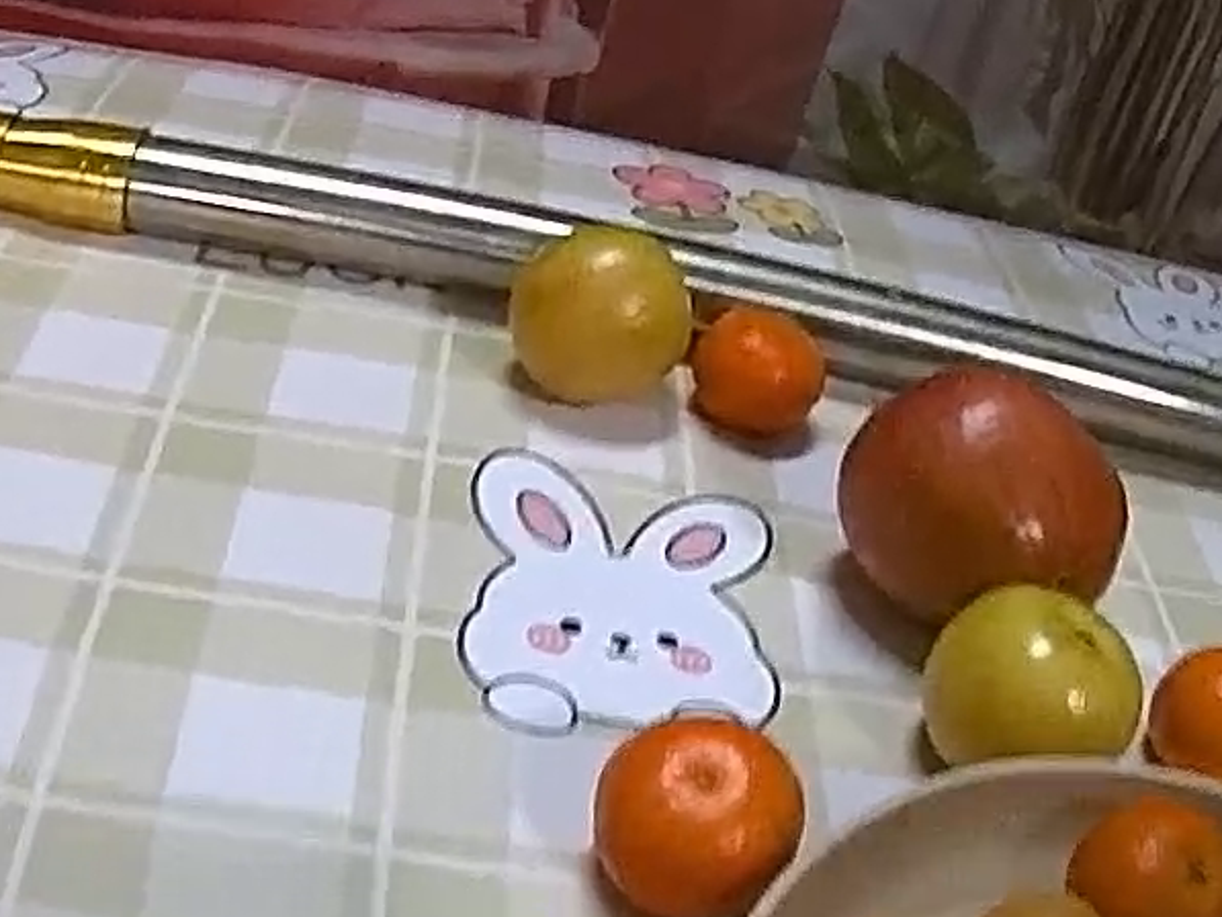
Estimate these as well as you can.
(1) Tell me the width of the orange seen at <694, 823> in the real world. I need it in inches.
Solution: I'd estimate 1.5 inches.
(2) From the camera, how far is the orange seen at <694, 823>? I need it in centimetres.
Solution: It's 26.8 centimetres away.
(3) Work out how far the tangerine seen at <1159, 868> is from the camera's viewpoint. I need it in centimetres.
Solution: That's 28.2 centimetres.
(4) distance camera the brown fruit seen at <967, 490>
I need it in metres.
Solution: Looks like 0.339 metres.
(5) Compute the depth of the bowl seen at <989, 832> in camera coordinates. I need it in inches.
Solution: I'd say 11.7 inches.
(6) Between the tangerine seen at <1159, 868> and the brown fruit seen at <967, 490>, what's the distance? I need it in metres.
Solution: Looks like 0.099 metres.
